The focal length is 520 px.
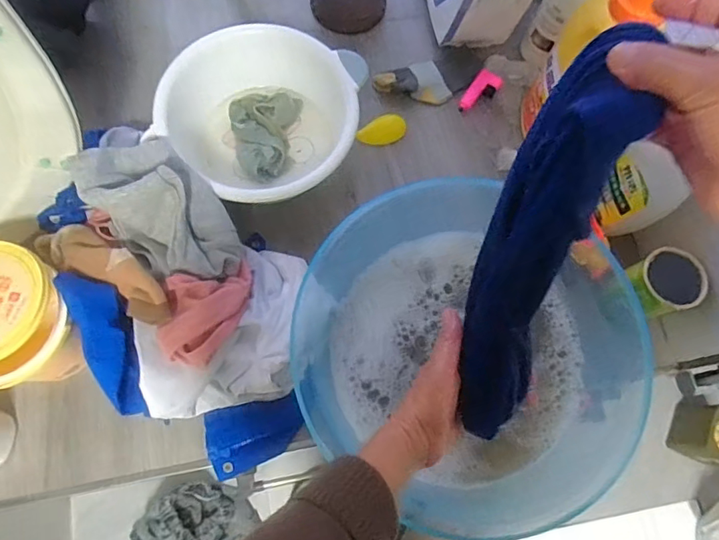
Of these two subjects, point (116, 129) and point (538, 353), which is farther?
point (116, 129)

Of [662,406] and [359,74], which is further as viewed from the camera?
[662,406]

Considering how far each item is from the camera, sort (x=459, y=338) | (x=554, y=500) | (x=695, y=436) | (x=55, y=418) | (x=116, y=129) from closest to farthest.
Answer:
1. (x=459, y=338)
2. (x=554, y=500)
3. (x=55, y=418)
4. (x=116, y=129)
5. (x=695, y=436)

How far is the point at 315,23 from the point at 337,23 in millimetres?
34

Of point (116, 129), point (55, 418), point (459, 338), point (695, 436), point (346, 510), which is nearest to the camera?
point (346, 510)

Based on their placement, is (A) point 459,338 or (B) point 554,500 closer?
(A) point 459,338

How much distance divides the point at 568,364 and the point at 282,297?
350 mm

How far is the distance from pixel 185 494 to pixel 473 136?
943mm

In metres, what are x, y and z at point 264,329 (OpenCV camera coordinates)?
(-0.107, 0.066, 0.581)

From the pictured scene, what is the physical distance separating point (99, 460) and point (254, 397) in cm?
20.4

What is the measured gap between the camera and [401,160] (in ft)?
2.440

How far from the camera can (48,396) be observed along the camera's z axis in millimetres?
624

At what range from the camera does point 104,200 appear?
552 mm

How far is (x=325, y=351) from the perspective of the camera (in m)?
0.599

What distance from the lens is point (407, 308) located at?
632mm

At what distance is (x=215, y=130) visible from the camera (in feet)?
2.427

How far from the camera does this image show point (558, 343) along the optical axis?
2.053ft

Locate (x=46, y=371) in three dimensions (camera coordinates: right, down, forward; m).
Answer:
(-0.371, 0.120, 0.612)

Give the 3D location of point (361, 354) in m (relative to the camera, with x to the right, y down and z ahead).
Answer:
(0.003, 0.099, 0.608)

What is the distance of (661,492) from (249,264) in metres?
1.119

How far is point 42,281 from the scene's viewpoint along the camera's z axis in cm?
52.0

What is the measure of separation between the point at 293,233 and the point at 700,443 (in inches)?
41.90

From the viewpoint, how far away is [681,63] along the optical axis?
255 mm
